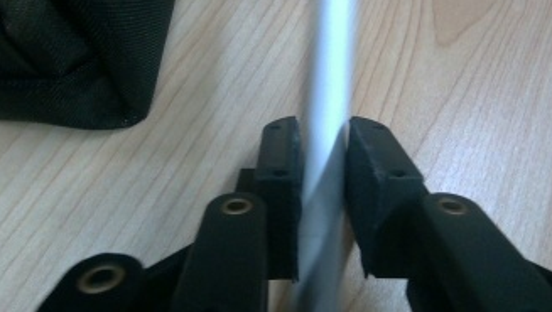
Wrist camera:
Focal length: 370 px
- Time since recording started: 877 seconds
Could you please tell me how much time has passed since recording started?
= 877 seconds have passed since recording started.
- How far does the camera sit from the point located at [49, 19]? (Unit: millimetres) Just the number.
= 75
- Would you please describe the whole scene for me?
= A black gripper with two jaws is positioned around a pale, rod-like object over a light, wood-look surface. Some dark, woven-looking fabric item is partly visible in the upper left corner.
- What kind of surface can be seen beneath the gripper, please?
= It is a light-coloured surface with a wooden look.
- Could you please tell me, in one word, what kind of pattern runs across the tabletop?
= Woodgrain
